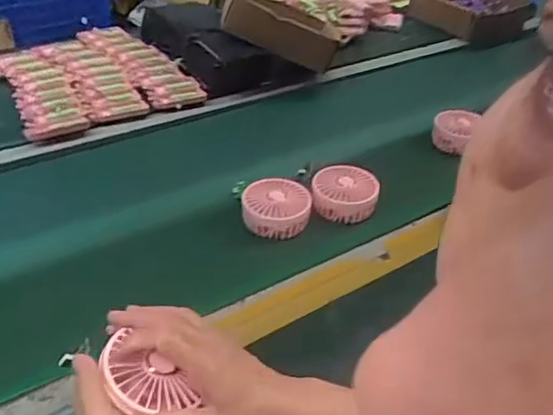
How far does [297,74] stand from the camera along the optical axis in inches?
45.05

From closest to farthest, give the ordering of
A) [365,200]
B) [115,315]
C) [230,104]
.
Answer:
[115,315] < [365,200] < [230,104]

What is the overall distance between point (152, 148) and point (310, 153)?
254mm

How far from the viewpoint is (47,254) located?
710mm

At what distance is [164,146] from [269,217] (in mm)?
300

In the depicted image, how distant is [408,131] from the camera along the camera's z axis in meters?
1.092

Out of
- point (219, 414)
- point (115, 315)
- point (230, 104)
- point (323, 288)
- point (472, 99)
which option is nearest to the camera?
point (219, 414)

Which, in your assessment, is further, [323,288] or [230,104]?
[230,104]

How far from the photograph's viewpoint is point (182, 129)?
0.950m

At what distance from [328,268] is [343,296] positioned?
4.6cm

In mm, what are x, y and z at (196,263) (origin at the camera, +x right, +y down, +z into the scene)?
(-101, 70, 747)

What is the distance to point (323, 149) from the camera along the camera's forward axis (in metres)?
0.982

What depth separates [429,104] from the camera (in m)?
1.154

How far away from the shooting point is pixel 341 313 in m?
0.628

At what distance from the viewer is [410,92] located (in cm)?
118.9

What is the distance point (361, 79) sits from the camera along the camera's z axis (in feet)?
3.758

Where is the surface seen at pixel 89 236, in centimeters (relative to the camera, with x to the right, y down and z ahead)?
(-23.9, 3.8, 75.5)

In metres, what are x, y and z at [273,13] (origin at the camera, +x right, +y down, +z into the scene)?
(-0.005, -0.346, 1.052)

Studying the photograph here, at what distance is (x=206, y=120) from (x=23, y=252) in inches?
15.02

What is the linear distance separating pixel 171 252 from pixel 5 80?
0.541m

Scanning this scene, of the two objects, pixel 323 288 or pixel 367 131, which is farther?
pixel 367 131

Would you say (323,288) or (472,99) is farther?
(472,99)

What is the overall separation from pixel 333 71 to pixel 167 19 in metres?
0.361
